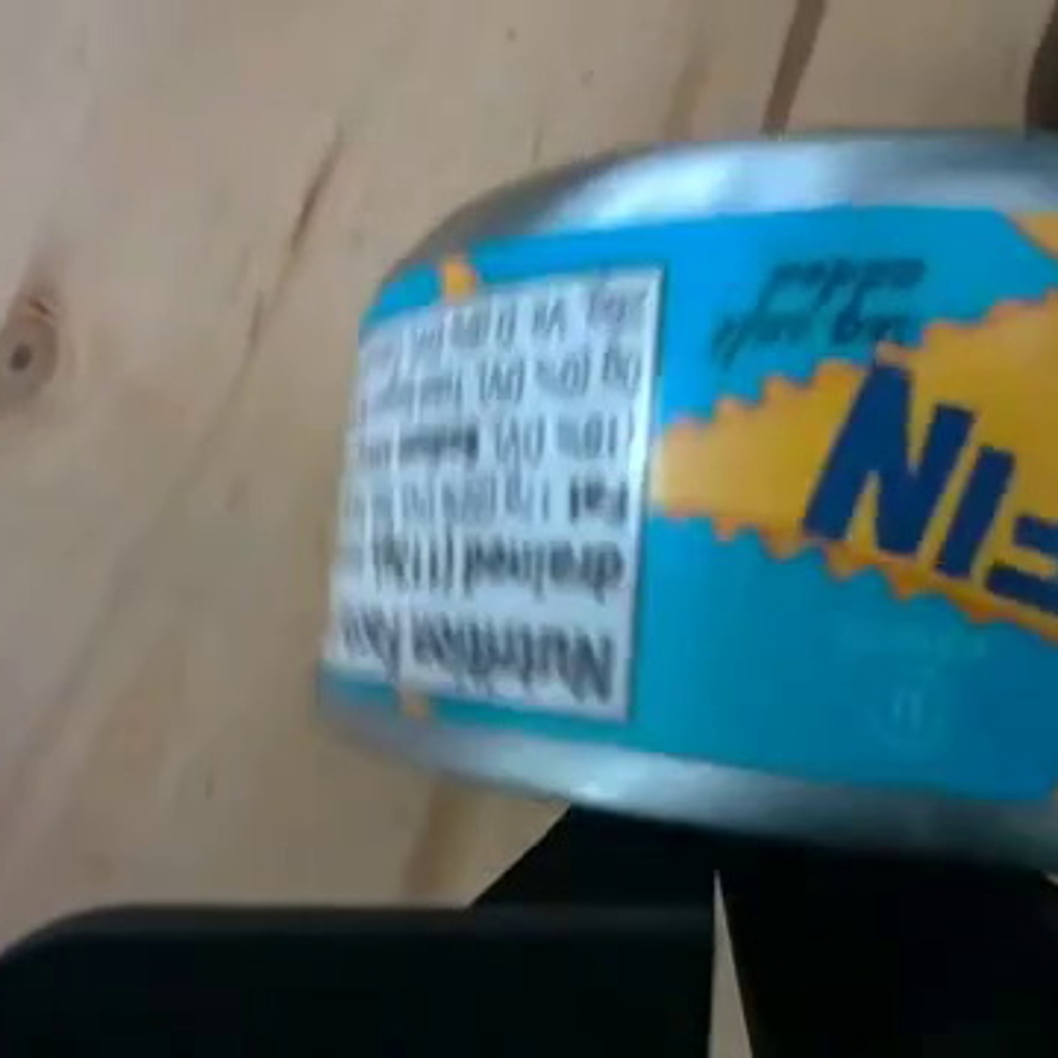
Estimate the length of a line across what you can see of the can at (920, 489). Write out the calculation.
Real span: about 4.6 cm
Edges: (888, 848), (953, 134)
Span in pixels = sqrt((953 - 888)^2 + (848 - 134)^2) = 717 px
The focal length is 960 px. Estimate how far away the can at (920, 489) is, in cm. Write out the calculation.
Depth = focal length * real span / span in pixels = 960 * 4.6 / 717 = 6.2 cm
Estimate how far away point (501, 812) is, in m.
0.121
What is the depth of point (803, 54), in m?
0.128
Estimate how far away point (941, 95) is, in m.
0.129
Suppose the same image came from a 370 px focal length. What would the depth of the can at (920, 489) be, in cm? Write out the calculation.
Depth = focal length * real span / span in pixels = 370 * 4.6 / 717 = 2.4 cm
